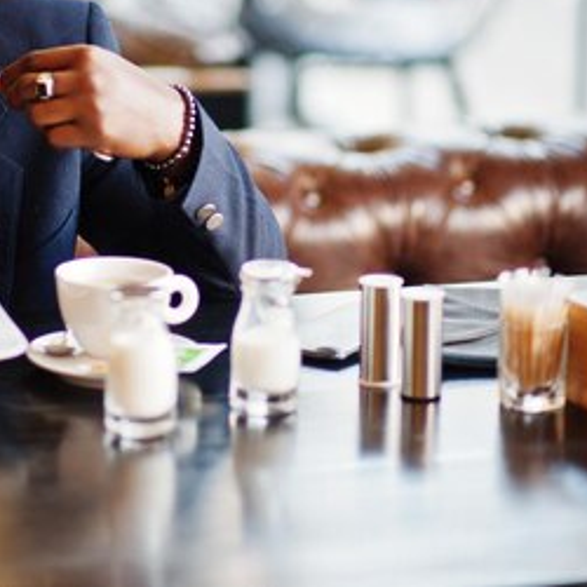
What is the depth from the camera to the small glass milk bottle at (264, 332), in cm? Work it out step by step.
Opposite edges: (273, 259), (260, 425)
Physical size across the line of sight ~ 14.0 cm
Size in the image = sqrt((273 - 260)**2 + (425 - 259)**2) = 167 px
Focal length ~ 2270 px
Depth = focal length * physical size / size in the image = 2270 * 14.0 / 167 = 190.3 cm
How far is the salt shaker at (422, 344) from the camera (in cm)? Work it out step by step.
Opposite edges: (422, 286), (420, 401)
Physical size across the line of sight ~ 10.0 cm
Size in the image = sqrt((422 - 420)**2 + (401 - 286)**2) = 115 px
Depth = focal length * physical size / size in the image = 2270 * 10.0 / 115 = 197.4 cm
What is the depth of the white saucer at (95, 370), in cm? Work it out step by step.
Opposite edges: (26, 349), (223, 353)
Physical size across the line of sight ~ 17.5 cm
Size in the image = sqrt((223 - 26)**2 + (353 - 349)**2) = 197 px
Depth = focal length * physical size / size in the image = 2270 * 17.5 / 197 = 201.6 cm
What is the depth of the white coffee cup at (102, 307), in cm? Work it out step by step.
Opposite edges: (57, 302), (199, 302)
Physical size across the line of sight ~ 12.4 cm
Size in the image = 199 - 57 = 142 px
Depth = focal length * physical size / size in the image = 2270 * 12.4 / 142 = 198.2 cm
